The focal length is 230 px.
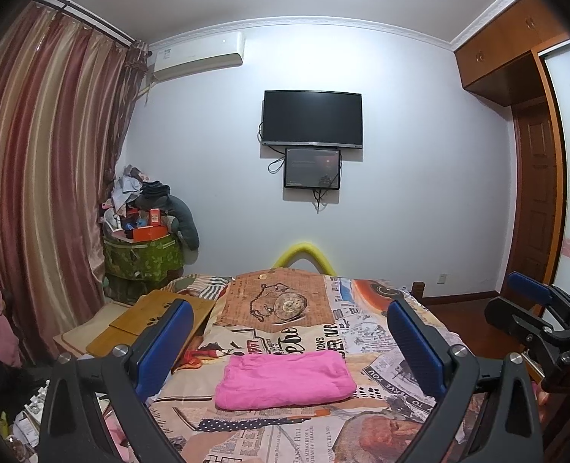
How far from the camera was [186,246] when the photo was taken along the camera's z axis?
1821 millimetres

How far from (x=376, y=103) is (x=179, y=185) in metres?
1.715

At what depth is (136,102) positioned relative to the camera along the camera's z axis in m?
1.674

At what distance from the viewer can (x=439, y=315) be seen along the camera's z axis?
160.0 cm

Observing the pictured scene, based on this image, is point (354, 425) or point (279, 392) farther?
point (279, 392)

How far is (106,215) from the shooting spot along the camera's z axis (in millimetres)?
1449

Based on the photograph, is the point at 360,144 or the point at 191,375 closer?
the point at 191,375

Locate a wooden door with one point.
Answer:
[536, 203]

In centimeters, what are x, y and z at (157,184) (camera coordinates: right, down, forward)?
(-95.5, -35.1, 154.2)

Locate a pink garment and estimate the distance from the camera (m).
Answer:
(284,379), 0.403 m

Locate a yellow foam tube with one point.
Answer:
[306,249]

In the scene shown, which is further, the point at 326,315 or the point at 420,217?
the point at 420,217

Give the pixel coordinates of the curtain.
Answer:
(42, 199)

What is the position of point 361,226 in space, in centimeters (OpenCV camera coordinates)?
(58.3, -4.0, 170.8)

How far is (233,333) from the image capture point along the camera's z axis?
0.686m

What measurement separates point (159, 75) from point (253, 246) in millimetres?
1816

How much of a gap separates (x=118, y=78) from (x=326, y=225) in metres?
2.282

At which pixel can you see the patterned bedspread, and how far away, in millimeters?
[289, 317], 804 millimeters

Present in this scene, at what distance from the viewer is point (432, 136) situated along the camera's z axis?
1.526 meters

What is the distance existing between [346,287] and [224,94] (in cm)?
168.1

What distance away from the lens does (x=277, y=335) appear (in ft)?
2.290

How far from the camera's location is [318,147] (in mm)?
1585
